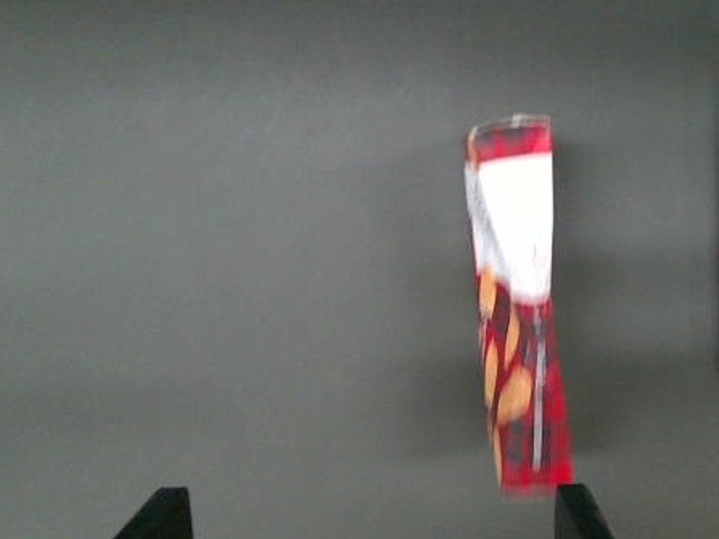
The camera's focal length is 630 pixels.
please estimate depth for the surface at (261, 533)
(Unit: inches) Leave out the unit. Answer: 19.4
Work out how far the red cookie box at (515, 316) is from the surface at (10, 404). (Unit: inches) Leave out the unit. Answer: 15.7
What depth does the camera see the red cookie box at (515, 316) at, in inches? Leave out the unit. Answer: 13.9
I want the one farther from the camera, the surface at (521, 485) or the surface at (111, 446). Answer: surface at (111, 446)
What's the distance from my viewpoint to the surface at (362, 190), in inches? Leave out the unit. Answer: 17.2
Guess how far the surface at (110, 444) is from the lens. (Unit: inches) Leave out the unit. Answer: 19.6
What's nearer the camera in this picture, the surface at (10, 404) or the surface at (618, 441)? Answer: surface at (618, 441)
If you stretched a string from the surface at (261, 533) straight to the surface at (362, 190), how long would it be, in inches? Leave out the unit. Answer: 11.0
